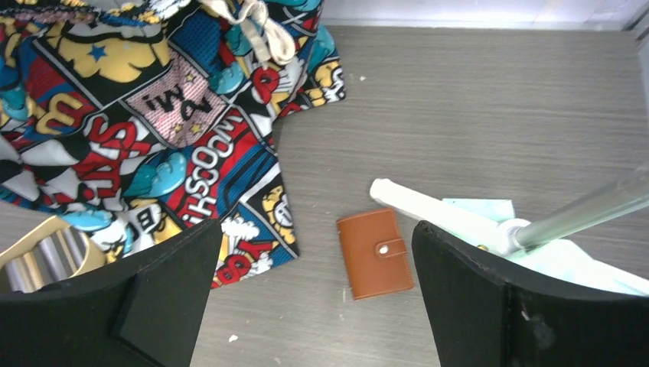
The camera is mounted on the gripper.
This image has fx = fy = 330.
Question: Direction to move the card holder located at (373, 245) so it's aligned with the gripper (right/left, image frame)?
Answer: left

Question: Horizontally, is the comic-print cloth located at (142, 103) on the left of the gripper? True or false?
Answer: true

Question: With the card holder located at (373, 245) as the fixed target, is the comic-print cloth located at (142, 103) moved down or up in the image?
Answer: down

